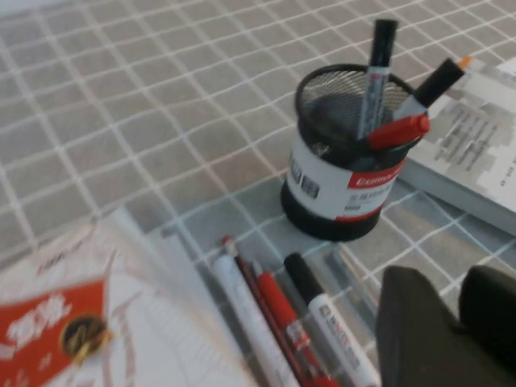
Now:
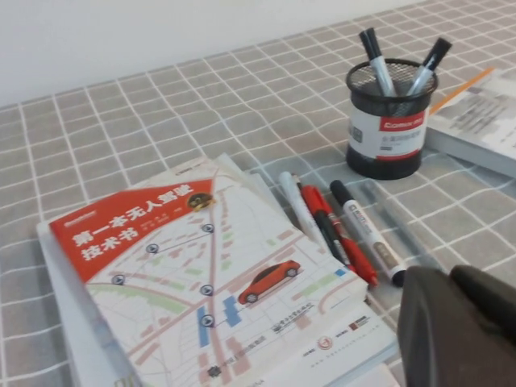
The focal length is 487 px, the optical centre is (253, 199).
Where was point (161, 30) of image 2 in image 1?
out of view
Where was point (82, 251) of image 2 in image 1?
out of view
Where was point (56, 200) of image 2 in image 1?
out of view
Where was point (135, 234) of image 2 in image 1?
out of view
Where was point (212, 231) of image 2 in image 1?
out of view
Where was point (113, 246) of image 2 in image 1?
out of view
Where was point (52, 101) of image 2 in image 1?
out of view
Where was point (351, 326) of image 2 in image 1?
out of view
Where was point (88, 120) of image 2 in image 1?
out of view
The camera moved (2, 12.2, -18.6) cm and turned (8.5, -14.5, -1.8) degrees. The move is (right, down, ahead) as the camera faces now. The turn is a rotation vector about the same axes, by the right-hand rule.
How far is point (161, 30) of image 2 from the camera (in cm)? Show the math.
In image 1: out of view, so can't triangulate
Depth ≈ 73.0 cm
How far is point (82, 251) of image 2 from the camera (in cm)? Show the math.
In image 1: out of view, so can't triangulate
Depth ≈ 42.3 cm
